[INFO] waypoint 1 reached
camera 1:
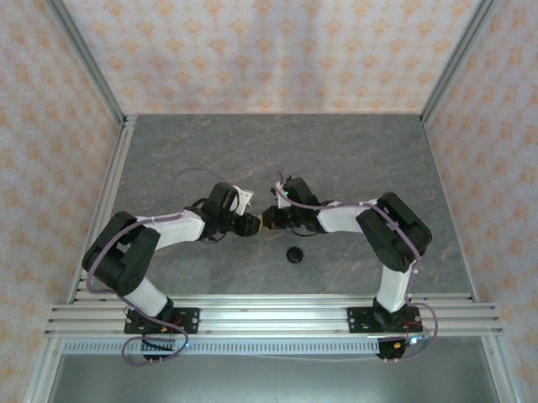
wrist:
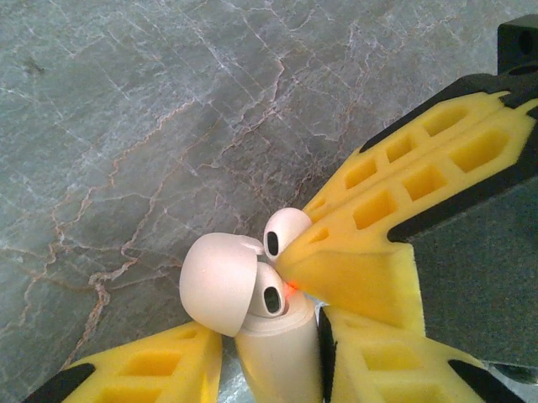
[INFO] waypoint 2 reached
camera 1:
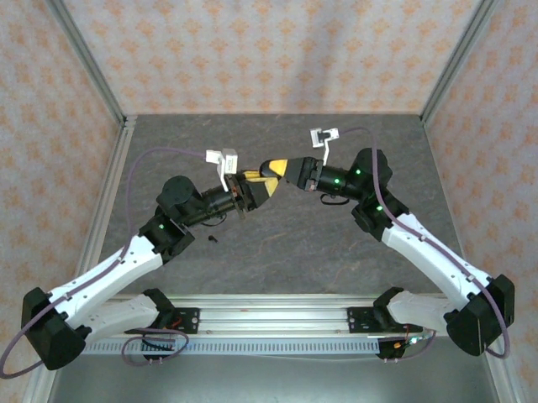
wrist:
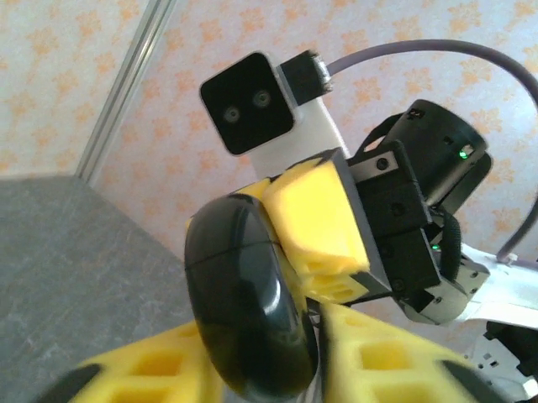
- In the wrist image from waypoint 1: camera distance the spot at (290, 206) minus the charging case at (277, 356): 54mm
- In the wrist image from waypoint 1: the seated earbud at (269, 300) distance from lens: 79mm
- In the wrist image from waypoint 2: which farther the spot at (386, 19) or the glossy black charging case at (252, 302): The spot at (386, 19)
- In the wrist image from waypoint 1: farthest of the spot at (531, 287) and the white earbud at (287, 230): The white earbud at (287, 230)
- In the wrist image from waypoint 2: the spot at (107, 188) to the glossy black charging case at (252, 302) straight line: 895mm
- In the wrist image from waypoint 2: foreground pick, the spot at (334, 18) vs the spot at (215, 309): The spot at (215, 309)
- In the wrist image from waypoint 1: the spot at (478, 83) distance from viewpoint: 85mm
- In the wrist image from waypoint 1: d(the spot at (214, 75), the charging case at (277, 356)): 98mm
